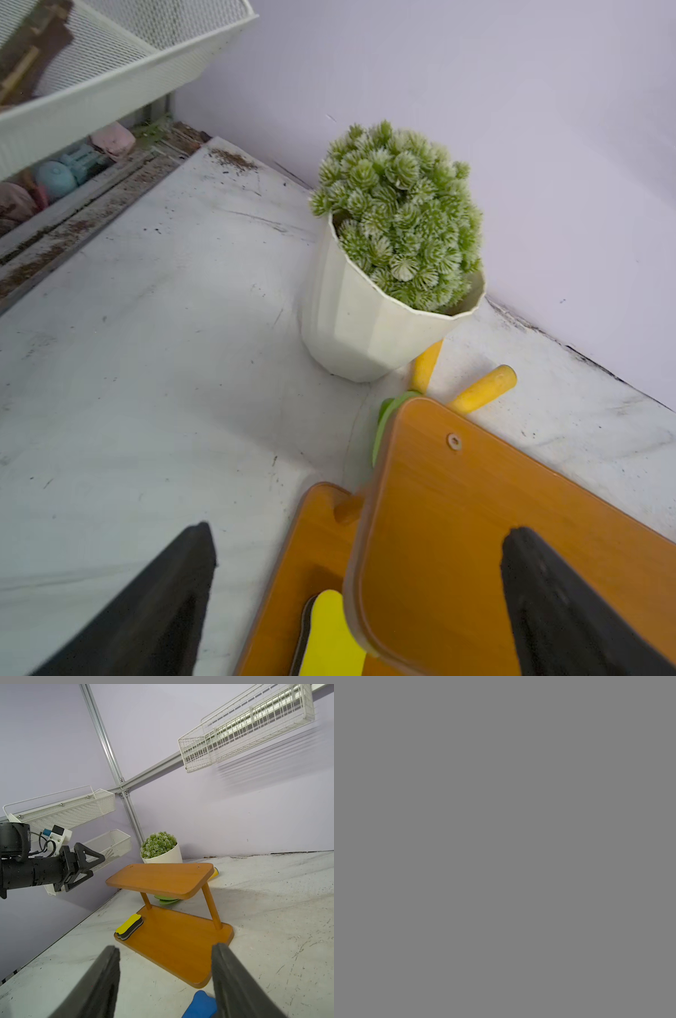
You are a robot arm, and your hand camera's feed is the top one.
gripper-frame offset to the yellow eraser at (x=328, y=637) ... 1.9 centimetres to the left, then 15.1 centimetres down, then 5.6 centimetres forward.
